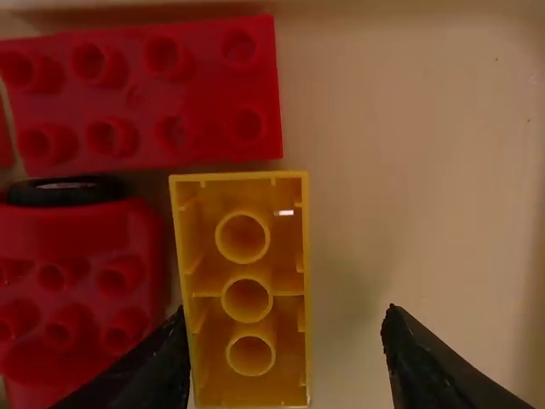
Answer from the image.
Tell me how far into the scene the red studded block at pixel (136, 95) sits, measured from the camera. 0.076 m
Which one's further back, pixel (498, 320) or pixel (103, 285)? Pixel (498, 320)
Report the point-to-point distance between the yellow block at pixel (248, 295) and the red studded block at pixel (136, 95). 0.056 m
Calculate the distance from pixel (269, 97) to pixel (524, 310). 0.103 m
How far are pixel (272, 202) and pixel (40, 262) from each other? 0.060 m
